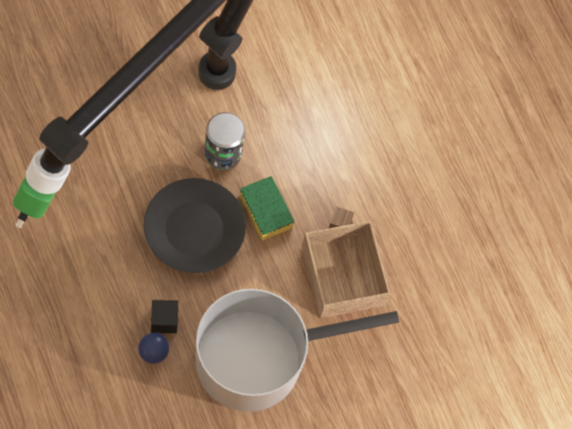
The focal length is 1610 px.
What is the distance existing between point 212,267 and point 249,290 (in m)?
0.135

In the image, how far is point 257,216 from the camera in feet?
10.002

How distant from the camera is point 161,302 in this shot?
295.1cm

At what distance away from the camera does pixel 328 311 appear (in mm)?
2988

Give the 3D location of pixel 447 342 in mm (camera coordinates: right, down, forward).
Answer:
(303, 241, 3022)

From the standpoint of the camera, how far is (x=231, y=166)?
10.198 ft

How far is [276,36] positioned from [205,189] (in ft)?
1.227

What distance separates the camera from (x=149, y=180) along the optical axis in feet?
10.149

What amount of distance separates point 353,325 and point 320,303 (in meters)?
0.126

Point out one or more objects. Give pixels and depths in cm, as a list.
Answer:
- block (164, 316): 294.1 cm
- bin (345, 269): 305.7 cm

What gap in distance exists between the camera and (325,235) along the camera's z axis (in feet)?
9.965

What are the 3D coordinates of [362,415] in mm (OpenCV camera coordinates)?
(140, 369, 2954)

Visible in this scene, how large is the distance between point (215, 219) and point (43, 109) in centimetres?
40.5

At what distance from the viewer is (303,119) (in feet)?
10.410

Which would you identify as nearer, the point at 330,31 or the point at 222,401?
the point at 222,401

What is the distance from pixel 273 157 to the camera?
10.287ft
